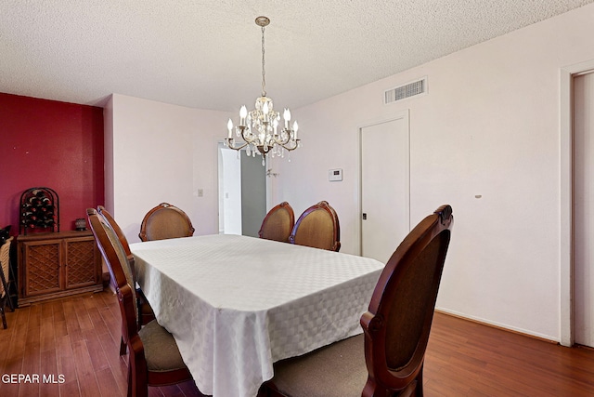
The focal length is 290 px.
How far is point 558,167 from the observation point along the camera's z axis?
7.03ft

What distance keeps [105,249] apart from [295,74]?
2.62 metres

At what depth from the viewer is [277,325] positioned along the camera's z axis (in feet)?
3.46

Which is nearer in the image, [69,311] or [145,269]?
[145,269]

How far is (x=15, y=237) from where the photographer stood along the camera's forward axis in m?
3.44

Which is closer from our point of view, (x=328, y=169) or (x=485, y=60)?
(x=485, y=60)

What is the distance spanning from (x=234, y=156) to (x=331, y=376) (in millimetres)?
6117

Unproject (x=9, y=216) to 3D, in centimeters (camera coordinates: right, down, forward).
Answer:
(-349, 21, 353)

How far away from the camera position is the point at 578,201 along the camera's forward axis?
216 centimetres

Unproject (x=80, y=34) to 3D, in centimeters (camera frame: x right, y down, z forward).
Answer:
(-168, -126, 225)

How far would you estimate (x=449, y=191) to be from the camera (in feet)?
9.02

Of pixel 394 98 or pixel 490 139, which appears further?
pixel 394 98

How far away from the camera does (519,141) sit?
2.33 metres

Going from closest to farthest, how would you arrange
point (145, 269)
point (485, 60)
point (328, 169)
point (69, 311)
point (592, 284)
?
1. point (145, 269)
2. point (592, 284)
3. point (485, 60)
4. point (69, 311)
5. point (328, 169)

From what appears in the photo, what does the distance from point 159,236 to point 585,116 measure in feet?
12.4

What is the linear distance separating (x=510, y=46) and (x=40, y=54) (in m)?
3.98

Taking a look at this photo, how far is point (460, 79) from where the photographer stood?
2.65 m

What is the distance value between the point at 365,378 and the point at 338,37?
237cm

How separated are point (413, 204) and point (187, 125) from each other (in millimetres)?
3226

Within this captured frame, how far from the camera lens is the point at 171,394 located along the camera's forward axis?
1.68m

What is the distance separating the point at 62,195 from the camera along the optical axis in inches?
150

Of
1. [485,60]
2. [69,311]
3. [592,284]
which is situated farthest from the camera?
[69,311]

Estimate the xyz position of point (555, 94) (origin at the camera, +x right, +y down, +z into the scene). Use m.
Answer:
(1.92, -0.77, 2.16)
